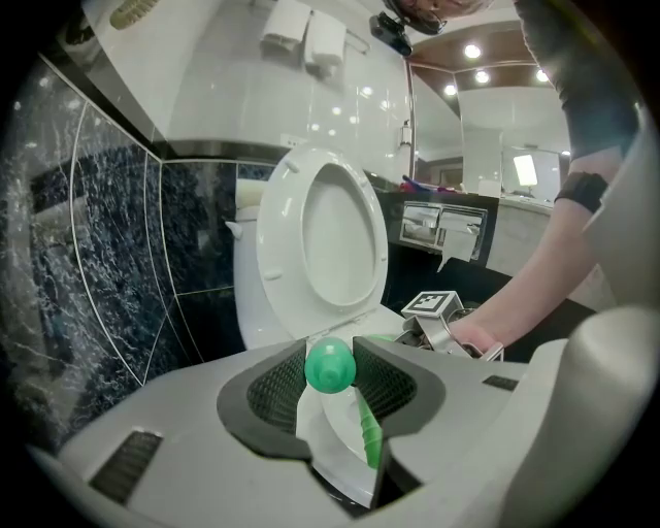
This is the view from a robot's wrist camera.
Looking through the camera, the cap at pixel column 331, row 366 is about nine centimetres away.
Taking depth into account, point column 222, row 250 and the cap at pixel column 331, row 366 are forty-nine centimetres apart.
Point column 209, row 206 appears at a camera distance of thirty-eight centimetres.
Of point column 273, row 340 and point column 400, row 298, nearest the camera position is point column 273, row 340.
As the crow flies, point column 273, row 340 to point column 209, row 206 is forty-one centimetres.
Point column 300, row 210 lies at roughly twenty-seven centimetres from the camera.
